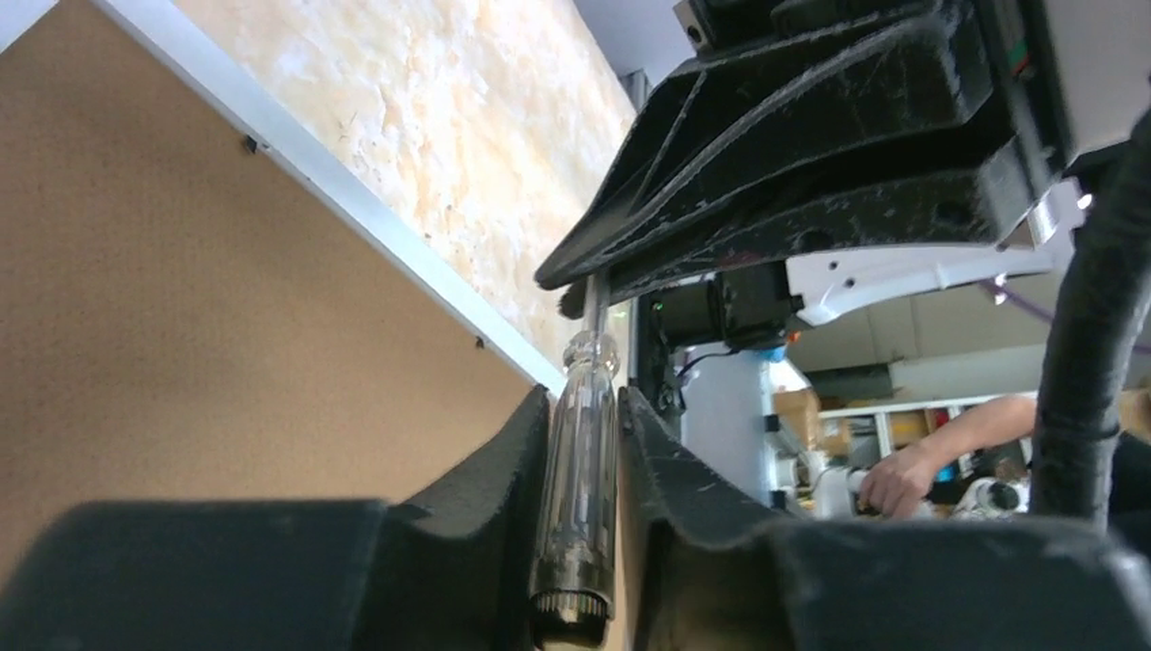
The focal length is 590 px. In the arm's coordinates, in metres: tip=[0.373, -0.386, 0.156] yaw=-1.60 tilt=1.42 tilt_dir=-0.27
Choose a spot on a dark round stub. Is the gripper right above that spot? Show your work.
Dark round stub: pixel (569, 613)
Spot straight below the gripper: (298, 451)
Error right in the image ≈ -0.040 m, ignoring height (the point only appears right of the landing spot because of the viewpoint)
Error up in the image ≈ -0.047 m
Image right, in the arm's axes = (cos(yaw), sin(yaw)) = (cos(-1.60), sin(-1.60)) = (-0.029, -1.000)
Image up, in the arm's axes = (-sin(yaw), cos(yaw)) = (1.000, -0.029)
Move = error right × image right + error up × image up = -0.040 × (-0.029, -1.000) + (-0.047) × (1.000, -0.029) = (-0.046, 0.041) m
Target = tip + move = (0.373, -0.386) + (-0.046, 0.041) = (0.327, -0.345) m
Length of the move = √((-0.046)² + 0.041²) = 0.062 m
Lined up (within 0.02 m)? 0.062 ≥ 0.02, so no
